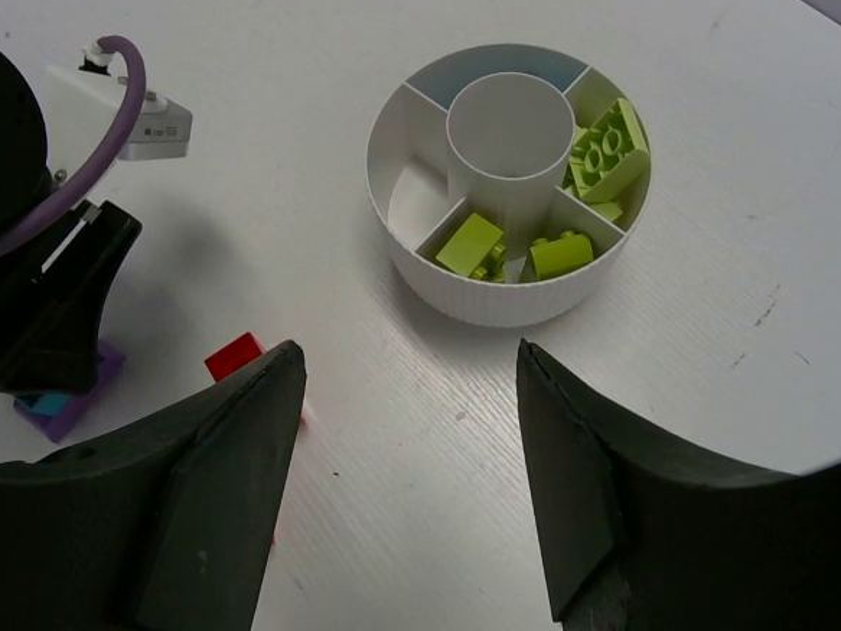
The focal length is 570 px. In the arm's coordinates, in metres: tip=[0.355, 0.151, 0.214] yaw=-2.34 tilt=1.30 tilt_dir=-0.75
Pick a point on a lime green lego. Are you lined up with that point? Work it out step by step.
Lime green lego: pixel (472, 254)
Spot straight below the gripper: (435, 455)
Gap right in the picture ≈ 0.020 m
Gap up in the picture ≈ 0.082 m
Picture right, in the arm's axes = (cos(yaw), sin(yaw)) = (cos(-2.34), sin(-2.34)) = (-0.696, -0.718)
Picture up, in the arm's axes = (-sin(yaw), cos(yaw)) = (0.718, -0.696)
Move = gap right · picture right + gap up · picture up = 0.020 · (-0.696, -0.718) + 0.082 · (0.718, -0.696) = (0.045, -0.071) m
Goal = tip + move = (0.355, 0.151) + (0.045, -0.071) = (0.400, 0.080) m
Distance to move = √(0.045² + (-0.071)²) = 0.084 m
Lined up (within 0.02 m)? 0.084 ≥ 0.02, so no
